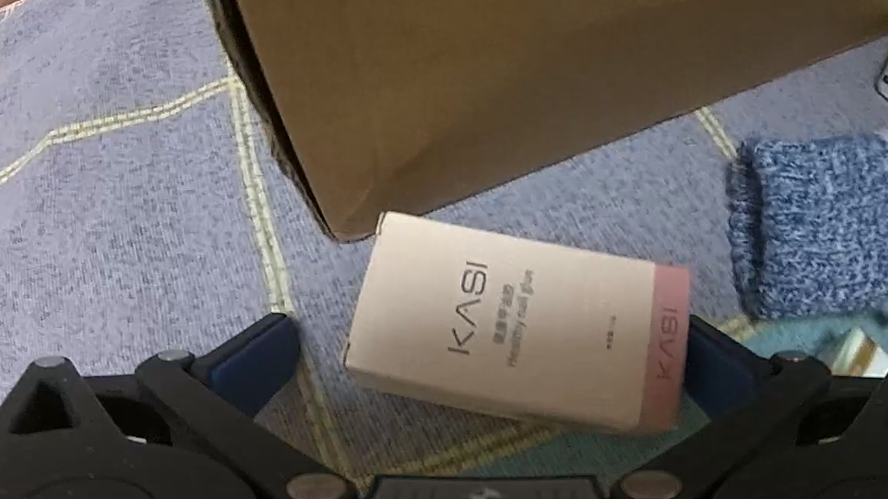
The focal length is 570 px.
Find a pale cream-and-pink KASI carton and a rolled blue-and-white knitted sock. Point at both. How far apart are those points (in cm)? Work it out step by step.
Pale cream-and-pink KASI carton: at (523, 332), depth ≈ 12.5 cm
Rolled blue-and-white knitted sock: at (847, 225), depth ≈ 13.3 cm
Gap in the image plane ≈ 9.3 cm
Depth gap = 13.3 − 12.5 = 0.8 cm
Straight-line distance = √(gap in the image plane² + depth gap²) = √(9.3² + 0.8²) = 9.3 cm
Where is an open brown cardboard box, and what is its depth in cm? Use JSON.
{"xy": [565, 14], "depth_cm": 11.7}
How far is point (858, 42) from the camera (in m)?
0.214
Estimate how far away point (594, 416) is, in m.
0.117
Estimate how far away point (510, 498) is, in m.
0.058
